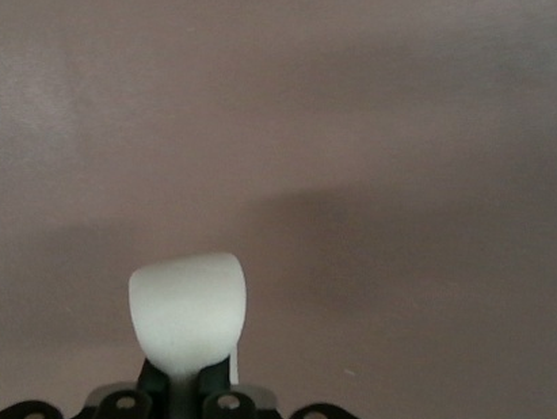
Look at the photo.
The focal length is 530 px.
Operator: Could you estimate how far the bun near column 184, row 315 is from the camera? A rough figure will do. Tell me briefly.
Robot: That's 14 centimeters.
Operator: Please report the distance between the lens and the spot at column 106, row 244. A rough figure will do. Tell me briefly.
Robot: That's 26 centimeters.
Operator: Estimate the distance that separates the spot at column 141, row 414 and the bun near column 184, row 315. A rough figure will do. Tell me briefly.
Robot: About 3 centimeters apart.
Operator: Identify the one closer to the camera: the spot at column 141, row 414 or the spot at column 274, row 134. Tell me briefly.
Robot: The spot at column 141, row 414, I think.
